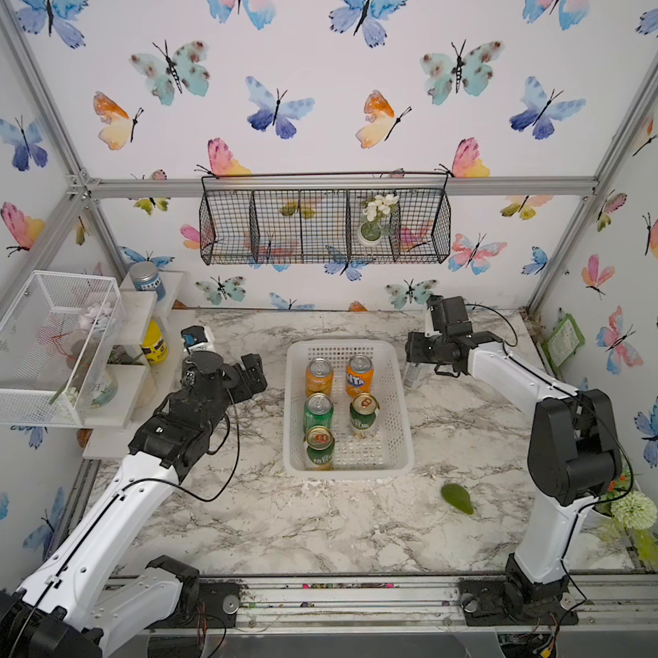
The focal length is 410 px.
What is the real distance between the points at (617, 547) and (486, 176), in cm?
83.0
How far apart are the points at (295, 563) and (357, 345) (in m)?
0.499
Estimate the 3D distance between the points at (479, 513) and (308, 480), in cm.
36.4
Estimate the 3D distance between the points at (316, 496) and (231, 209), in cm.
68.3
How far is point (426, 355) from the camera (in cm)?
86.9
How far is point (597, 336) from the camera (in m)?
0.992
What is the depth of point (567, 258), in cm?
109.6
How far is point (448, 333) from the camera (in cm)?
76.2
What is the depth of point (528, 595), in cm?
64.8
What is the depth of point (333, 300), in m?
1.227
